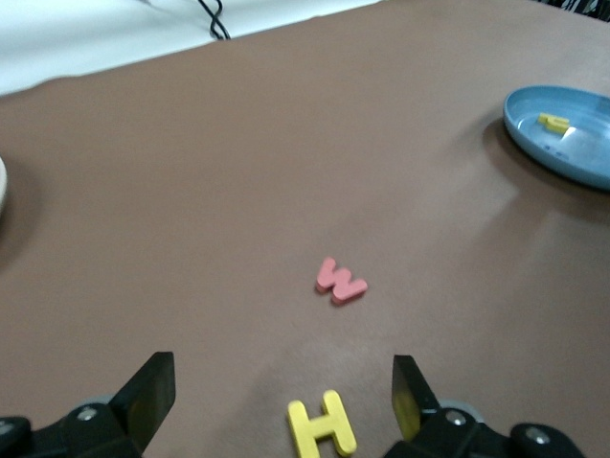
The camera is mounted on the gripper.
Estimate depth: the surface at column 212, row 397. approx. 20.5 cm
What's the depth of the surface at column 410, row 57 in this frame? approx. 56.2 cm
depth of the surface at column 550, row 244 approx. 31.2 cm
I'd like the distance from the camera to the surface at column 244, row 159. approx. 35.6 cm
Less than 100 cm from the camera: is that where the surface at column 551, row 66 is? yes
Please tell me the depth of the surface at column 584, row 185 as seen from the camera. approx. 37.5 cm
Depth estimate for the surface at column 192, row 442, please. approx. 18.9 cm
